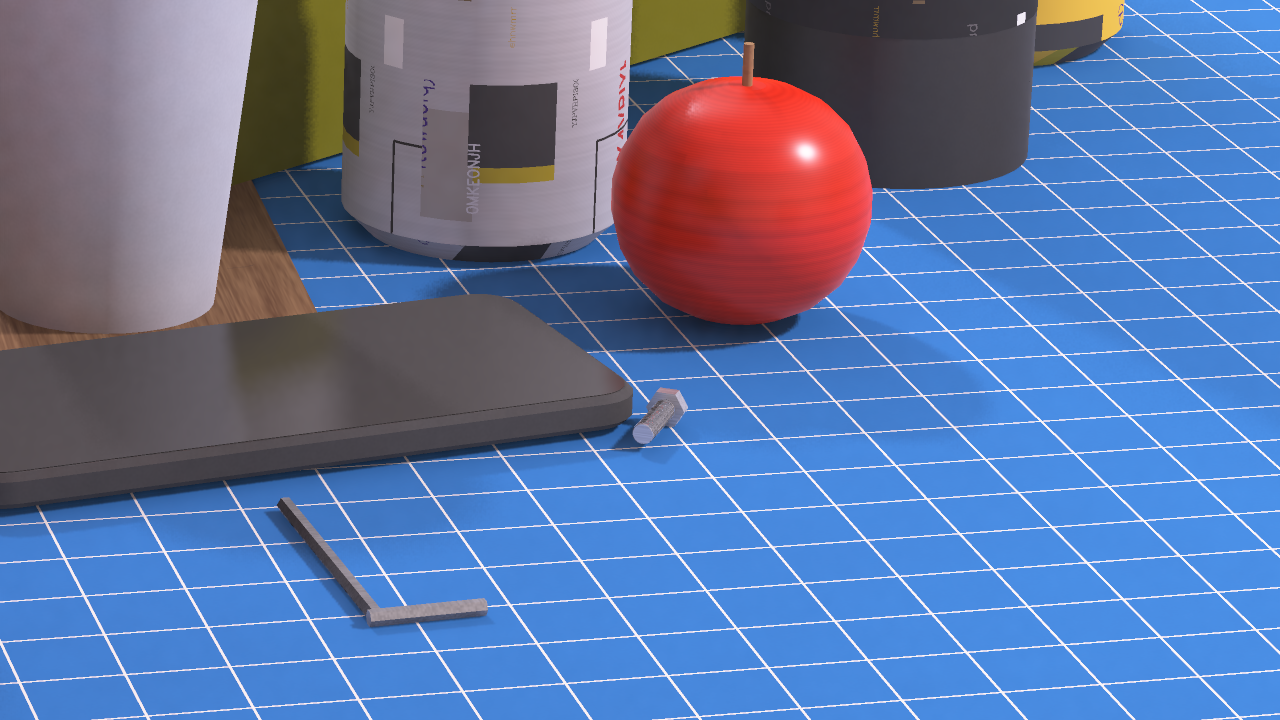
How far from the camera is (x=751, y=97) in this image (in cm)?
128.2

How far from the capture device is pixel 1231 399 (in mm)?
1265

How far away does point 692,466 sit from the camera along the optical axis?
1209mm

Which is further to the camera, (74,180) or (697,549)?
(74,180)

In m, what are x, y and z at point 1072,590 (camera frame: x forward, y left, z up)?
(1.148, -0.091, -0.048)

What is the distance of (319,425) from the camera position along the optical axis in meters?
1.196

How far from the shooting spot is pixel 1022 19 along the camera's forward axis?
55.56 inches

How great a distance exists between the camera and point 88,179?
49.40 inches

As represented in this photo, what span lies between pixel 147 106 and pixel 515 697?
226 mm

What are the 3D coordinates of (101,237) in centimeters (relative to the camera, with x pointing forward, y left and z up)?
(126.1, 12.4, 2.8)

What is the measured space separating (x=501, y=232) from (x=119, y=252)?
0.357ft

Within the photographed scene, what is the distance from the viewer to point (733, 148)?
1.271 meters

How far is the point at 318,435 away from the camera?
119.2cm

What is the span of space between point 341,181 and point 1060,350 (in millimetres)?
207

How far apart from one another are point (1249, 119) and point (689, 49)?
0.518 feet

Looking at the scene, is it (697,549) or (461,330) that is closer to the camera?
(697,549)

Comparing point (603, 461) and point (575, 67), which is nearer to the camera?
point (603, 461)
